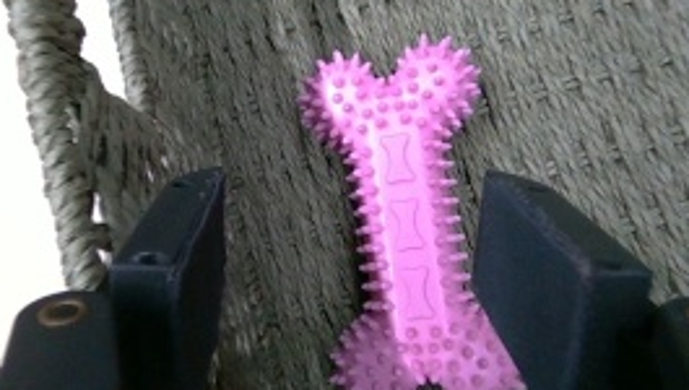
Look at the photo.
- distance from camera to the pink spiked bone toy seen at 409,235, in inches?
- 7 in, roughly.
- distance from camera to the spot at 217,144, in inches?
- 8 in, roughly.
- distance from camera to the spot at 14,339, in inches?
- 2 in, roughly.
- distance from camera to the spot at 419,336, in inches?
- 7 in, roughly.
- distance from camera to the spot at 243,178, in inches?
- 8 in, roughly.
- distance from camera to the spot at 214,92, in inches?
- 8 in, roughly.
